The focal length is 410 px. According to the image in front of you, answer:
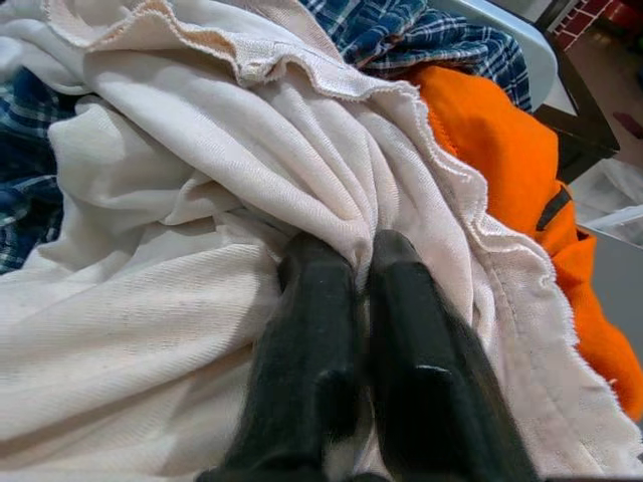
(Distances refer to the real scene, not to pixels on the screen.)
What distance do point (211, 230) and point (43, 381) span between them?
0.047m

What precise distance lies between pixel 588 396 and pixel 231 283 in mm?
88

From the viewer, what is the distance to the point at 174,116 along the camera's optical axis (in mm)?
97

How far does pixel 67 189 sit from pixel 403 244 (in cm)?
9.1

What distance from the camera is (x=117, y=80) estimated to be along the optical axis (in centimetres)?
10.4

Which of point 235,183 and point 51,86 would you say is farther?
point 51,86

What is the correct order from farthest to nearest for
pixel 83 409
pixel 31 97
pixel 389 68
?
pixel 389 68
pixel 31 97
pixel 83 409

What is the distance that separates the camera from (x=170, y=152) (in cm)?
10.3

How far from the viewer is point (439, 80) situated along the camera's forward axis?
185 millimetres

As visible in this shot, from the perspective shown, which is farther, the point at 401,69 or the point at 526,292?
the point at 401,69

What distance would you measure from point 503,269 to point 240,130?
81 mm

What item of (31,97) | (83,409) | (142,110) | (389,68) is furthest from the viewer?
(389,68)

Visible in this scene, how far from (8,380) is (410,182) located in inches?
3.98

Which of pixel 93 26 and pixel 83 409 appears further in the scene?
pixel 93 26

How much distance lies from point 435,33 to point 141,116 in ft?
0.512

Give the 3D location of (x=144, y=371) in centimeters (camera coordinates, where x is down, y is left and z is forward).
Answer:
(2.6, 3.5, 7.9)

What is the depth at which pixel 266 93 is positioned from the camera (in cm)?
10.5

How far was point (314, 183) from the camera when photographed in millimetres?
96

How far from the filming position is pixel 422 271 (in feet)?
0.262

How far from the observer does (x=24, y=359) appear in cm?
7.8

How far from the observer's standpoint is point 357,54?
0.538 feet

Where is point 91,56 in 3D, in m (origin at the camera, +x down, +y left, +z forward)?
(-0.048, 0.061, 0.106)

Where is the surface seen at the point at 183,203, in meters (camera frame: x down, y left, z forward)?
(-0.008, 0.035, 0.102)
